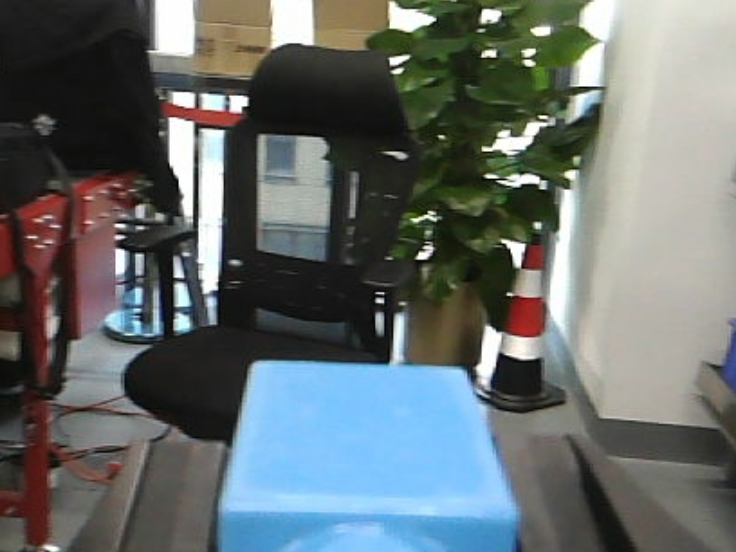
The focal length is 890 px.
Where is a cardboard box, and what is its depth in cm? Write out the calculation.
Position in the image: (233, 9)
Endpoints: (196, 26), (270, 28)
Size in the image = √((270 - 196)² + (28 - 26)²) = 74 px
Physical size ≈ 23.2 cm
Distance = focal length · physical size / size in the image = 890 · 23.2 / 74 = 279.0 cm
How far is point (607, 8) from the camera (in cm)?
274.9
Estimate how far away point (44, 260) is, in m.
1.749
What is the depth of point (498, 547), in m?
0.085
